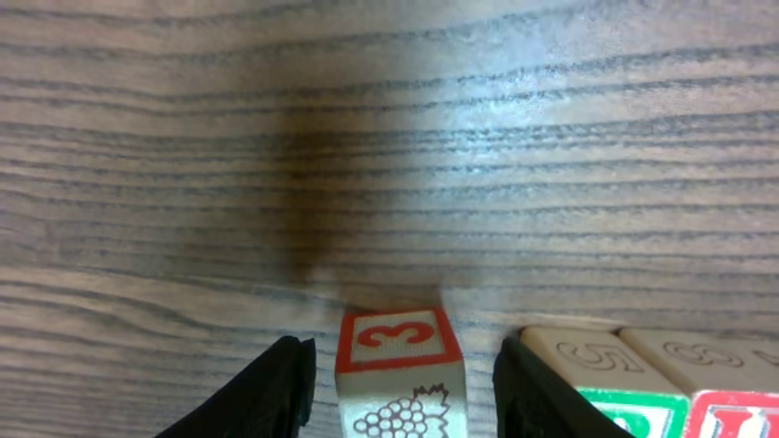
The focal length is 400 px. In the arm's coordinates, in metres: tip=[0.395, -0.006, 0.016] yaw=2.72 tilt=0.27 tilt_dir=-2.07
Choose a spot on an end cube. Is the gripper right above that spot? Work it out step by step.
End cube: pixel (398, 347)
Where the gripper would land: (386, 360)
Error right in the picture ≈ 0.002 m
Error up in the picture ≈ 0.002 m
Picture right, in the arm's axes = (cos(yaw), sin(yaw)) = (cos(2.72), sin(2.72)) = (-0.912, 0.409)
Picture up, in the arm's axes = (-sin(yaw), cos(yaw)) = (-0.409, -0.912)
Move = error right · picture right + error up · picture up = 0.002 · (-0.912, 0.409) + 0.002 · (-0.409, -0.912) = (-0.003, -0.001) m
Goal = tip + move = (0.395, -0.006) + (-0.003, -0.001) = (0.392, -0.007) m
Length of the move = √((-0.003)² + (-0.001)²) = 0.003 m
Lined up (within 0.02 m)? 0.003 < 0.02, so yes
